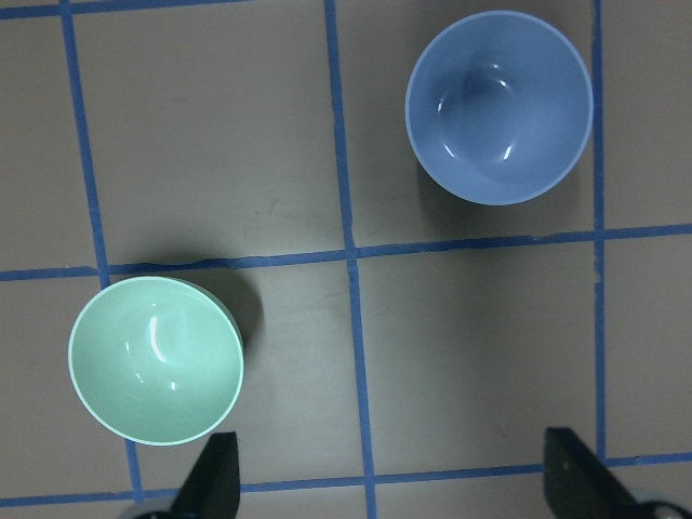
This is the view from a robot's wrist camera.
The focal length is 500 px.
1. What depth does the camera see the spot at x=523, y=215 at?
48.2 cm
2. what is distance of the spot at x=540, y=159 to the camera
43.0 cm
3. Tell me the distance between the camera and the spot at x=116, y=77.
46.1 cm
4. Guess how far the spot at x=159, y=138 is from the lens.
46.9 cm
5. How far back from the lens is the spot at x=74, y=487?
52.2 cm
6. Give me the depth of the spot at x=268, y=225.
48.2 cm
7. Need depth of the spot at x=443, y=338 from the camera.
50.0 cm
8. What is the Euclidean distance between the spot at x=74, y=487 and the spot at x=523, y=215?
53.6 cm
